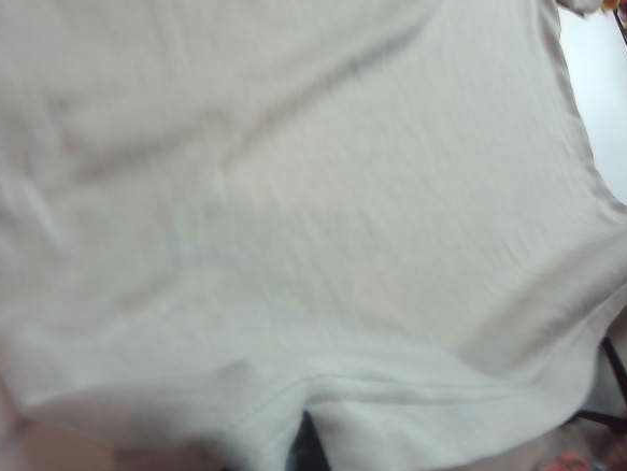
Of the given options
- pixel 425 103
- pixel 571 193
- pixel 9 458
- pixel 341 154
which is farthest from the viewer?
pixel 571 193

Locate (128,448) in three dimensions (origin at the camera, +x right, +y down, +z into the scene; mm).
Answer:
(-60, 70, 163)

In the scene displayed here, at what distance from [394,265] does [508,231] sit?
128 millimetres

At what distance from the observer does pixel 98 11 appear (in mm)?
189

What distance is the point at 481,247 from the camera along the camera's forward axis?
31.7 centimetres

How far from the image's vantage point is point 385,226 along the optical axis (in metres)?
0.264

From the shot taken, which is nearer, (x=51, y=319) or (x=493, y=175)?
(x=51, y=319)

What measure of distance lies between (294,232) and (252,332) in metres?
0.051

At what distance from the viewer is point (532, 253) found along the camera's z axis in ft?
1.175

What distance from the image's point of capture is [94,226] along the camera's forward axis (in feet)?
0.557

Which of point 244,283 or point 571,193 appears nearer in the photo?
point 244,283

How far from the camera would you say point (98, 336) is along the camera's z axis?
0.555 ft

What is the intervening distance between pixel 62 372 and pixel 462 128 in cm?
28.4

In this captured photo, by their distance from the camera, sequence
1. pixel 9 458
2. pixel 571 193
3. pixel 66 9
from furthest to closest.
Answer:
pixel 571 193 → pixel 66 9 → pixel 9 458

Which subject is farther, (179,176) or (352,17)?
(352,17)

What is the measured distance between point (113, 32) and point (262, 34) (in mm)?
73

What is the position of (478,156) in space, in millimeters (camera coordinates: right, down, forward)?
(117, -56, 343)

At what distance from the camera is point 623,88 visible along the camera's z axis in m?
0.605

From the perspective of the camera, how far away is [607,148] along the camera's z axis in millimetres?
514

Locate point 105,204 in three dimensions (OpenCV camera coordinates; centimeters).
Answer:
(-7.3, -1.1, 17.4)

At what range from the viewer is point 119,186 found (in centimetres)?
17.9

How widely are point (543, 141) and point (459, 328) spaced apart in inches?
8.94

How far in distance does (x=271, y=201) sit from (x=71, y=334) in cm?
9.5
